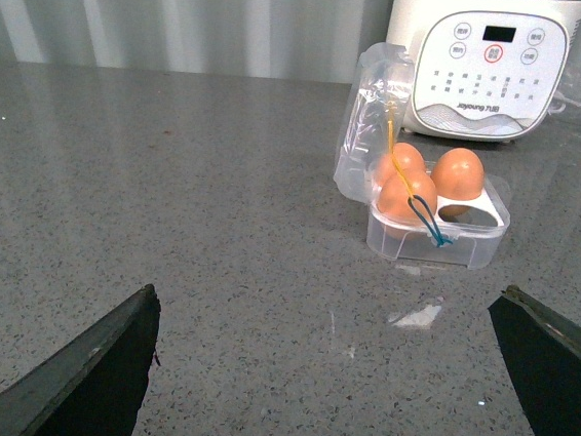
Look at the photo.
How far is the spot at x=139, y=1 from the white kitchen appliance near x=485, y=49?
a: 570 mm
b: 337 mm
a
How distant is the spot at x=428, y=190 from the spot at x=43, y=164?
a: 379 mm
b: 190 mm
a
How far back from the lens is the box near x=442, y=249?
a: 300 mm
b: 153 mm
a
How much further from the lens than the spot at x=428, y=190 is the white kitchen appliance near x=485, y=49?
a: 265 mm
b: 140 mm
b
